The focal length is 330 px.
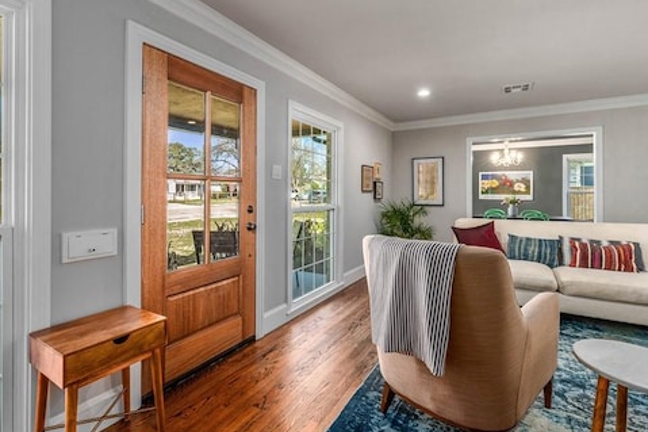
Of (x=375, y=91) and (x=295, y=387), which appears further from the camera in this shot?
(x=375, y=91)

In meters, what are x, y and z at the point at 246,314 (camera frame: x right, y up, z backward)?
(-0.60, -0.76, -2.66)

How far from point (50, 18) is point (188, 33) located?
0.78m

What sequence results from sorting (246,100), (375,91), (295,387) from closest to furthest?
(295,387) < (246,100) < (375,91)

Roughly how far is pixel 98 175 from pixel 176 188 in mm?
490

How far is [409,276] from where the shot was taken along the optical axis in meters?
1.45

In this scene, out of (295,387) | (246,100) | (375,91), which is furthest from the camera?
(375,91)

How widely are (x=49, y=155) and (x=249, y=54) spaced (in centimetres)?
159

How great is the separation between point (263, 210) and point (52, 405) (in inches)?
65.4

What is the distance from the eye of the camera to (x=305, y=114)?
11.0 feet

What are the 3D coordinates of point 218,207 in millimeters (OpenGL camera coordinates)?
(-764, 67, -2418)

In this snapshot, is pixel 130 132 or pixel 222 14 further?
pixel 222 14

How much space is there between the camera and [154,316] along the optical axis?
1.66 meters

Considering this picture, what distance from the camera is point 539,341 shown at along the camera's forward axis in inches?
62.2

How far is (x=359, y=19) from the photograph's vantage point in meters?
2.26

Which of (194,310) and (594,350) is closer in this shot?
(594,350)

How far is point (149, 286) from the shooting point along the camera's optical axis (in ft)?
6.36

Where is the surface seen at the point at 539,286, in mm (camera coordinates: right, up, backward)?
(1995, -641, -3150)

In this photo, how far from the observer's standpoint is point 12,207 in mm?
1419

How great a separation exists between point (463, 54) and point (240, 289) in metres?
2.73

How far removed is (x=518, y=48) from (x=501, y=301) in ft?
7.89

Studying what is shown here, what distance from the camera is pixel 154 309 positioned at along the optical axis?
1.98 m

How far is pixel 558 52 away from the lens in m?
2.78
